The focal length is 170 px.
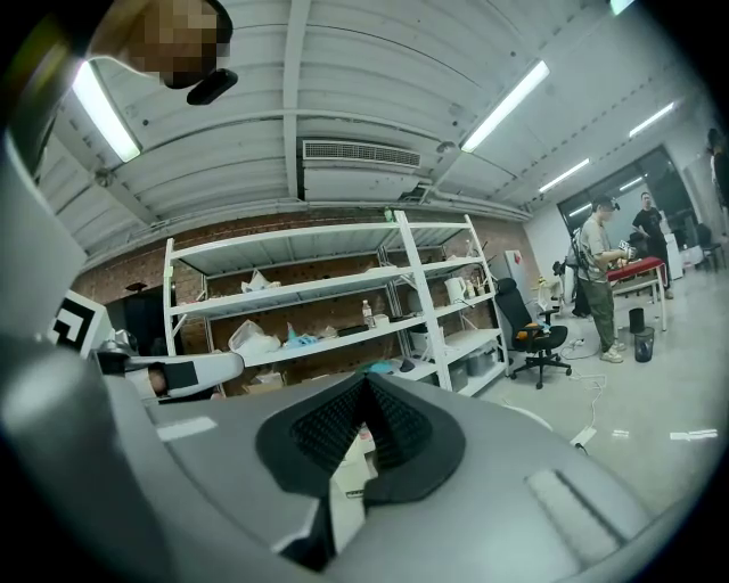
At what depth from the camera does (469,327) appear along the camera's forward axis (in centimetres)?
206.1

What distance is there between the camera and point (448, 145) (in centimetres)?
121.6

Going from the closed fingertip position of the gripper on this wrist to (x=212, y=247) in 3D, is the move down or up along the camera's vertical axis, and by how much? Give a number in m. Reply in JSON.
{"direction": "up", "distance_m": 0.346}

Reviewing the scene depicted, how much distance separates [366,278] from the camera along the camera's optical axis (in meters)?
1.225

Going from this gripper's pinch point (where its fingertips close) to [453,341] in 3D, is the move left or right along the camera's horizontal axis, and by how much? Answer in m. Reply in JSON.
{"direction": "right", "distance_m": 0.959}

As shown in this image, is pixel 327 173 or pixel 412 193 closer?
pixel 327 173

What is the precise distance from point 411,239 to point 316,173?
1.094 metres

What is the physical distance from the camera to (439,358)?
125.6 cm

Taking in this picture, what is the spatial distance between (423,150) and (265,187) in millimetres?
1929

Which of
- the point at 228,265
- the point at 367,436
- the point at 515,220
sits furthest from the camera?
the point at 515,220

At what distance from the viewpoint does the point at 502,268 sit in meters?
2.004

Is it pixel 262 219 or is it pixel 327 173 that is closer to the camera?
pixel 327 173

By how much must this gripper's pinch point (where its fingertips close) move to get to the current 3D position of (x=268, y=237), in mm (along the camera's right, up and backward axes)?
(-683, 415, -979)

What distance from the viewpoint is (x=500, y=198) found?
2.586 metres

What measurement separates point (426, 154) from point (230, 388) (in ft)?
11.028

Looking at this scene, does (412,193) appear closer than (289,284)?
No

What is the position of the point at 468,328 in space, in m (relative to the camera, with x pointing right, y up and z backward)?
(1.350, -0.525, -2.043)

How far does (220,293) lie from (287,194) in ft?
4.670

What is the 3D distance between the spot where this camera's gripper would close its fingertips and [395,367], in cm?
149.7

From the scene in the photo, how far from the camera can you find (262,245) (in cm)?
119.9

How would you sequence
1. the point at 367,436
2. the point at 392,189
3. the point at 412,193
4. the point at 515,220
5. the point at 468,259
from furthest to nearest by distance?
the point at 515,220, the point at 412,193, the point at 392,189, the point at 468,259, the point at 367,436

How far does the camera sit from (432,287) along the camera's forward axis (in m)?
2.125

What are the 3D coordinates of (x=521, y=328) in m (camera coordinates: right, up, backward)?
(1.592, -0.410, -1.391)

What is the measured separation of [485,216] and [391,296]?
2.802m

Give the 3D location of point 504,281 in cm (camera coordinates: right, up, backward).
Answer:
(152.0, 7.7, -160.1)

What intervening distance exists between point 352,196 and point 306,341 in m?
1.664

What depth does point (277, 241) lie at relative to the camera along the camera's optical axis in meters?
1.225
